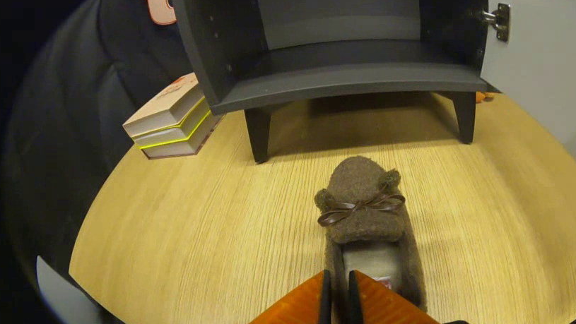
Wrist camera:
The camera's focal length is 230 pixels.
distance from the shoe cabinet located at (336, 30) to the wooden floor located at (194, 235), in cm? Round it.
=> 49
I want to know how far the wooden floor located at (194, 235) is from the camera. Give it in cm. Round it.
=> 28
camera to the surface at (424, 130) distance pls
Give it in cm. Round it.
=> 31
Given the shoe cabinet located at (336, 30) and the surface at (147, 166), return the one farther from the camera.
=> surface at (147, 166)
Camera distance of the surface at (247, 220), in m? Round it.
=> 0.27
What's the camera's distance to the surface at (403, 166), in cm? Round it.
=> 27
